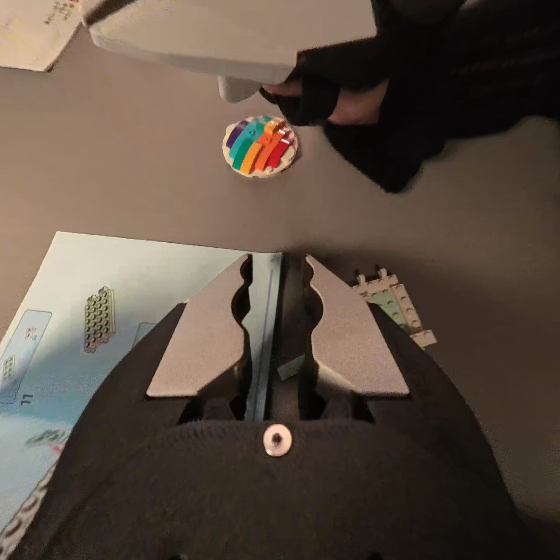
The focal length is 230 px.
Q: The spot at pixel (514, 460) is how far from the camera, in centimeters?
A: 13.6 centimeters
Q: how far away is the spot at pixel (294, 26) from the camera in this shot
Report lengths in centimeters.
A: 8.2 centimeters
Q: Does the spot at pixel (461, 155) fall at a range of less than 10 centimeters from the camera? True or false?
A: false
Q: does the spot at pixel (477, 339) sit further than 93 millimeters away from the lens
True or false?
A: true
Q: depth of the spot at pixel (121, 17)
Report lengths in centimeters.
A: 6.8 centimeters
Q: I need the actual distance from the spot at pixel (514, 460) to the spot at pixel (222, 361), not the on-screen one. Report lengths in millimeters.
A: 185 millimeters
